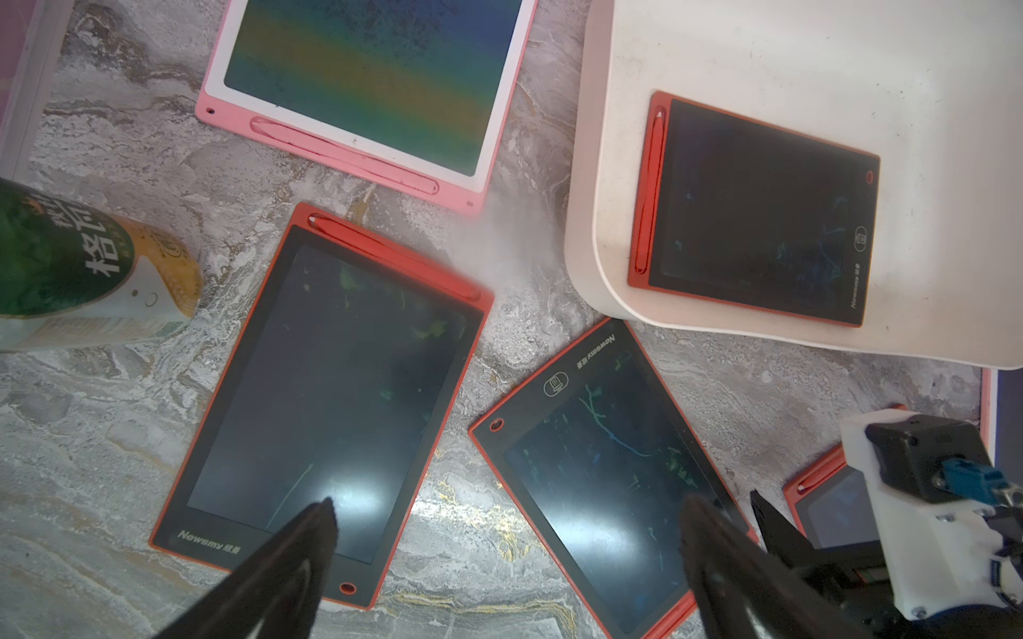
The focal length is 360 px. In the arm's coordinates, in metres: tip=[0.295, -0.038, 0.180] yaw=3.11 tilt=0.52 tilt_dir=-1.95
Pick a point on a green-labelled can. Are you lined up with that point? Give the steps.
Green-labelled can: at (83, 266)
Where the gripper would land: (463, 393)
Error right in the image ≈ -0.162 m
Error up in the image ≈ 0.070 m
Image right, in the arm's axes = (cos(yaw), sin(yaw)) = (cos(3.11), sin(3.11)) = (-1.000, 0.032)
Image up, in the arm's axes = (-sin(yaw), cos(yaw)) = (-0.032, -1.000)
Move = error right * image right + error up * image up = -0.162 * (-1.000, 0.032) + 0.070 * (-0.032, -1.000) = (0.160, -0.075) m
Target = tip + move = (0.295, -0.038) + (0.160, -0.075) = (0.455, -0.113) m
Distance to move = sqrt(0.160^2 + (-0.075)^2) = 0.177 m
Lined up (within 0.02 m)? 0.177 >= 0.02, so no
